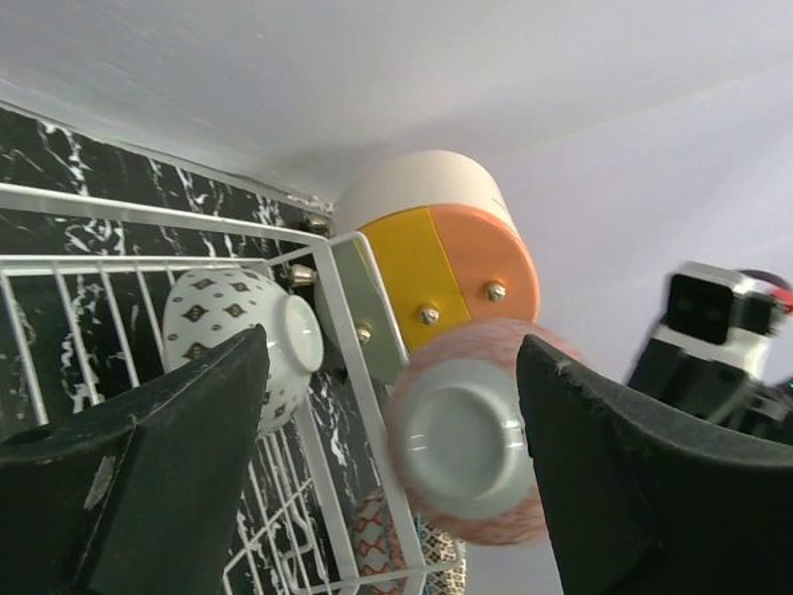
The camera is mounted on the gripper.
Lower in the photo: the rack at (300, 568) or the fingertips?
In the photo, the rack at (300, 568) appears lower than the fingertips.
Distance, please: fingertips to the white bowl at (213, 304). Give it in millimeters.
I estimate 172 millimeters.
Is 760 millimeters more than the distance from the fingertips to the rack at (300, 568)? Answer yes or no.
yes
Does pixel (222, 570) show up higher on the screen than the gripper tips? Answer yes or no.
No.
